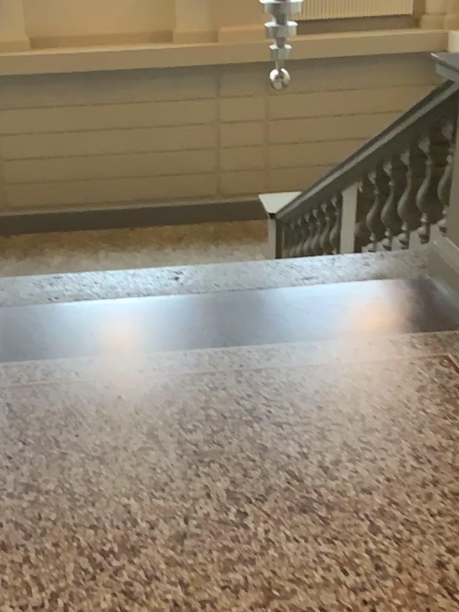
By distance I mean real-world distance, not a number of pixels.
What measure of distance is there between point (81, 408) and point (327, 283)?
1411mm

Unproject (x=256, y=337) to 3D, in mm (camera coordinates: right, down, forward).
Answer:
(102, 121, 3395)

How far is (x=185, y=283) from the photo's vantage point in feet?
12.9

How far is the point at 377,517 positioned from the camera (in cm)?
236

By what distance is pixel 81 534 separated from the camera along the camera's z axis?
2288 mm

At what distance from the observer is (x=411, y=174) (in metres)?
4.81

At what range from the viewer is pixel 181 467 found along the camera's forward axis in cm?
258

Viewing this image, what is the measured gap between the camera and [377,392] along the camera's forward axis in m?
3.00

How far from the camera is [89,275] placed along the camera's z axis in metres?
4.04

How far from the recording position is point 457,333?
3412mm

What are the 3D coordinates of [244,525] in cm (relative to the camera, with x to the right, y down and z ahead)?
(4, 58, 233)

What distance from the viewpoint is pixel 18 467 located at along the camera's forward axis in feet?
8.46

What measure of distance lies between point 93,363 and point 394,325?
3.85 feet

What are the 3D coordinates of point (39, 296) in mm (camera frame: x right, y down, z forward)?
(-823, -44, 3803)
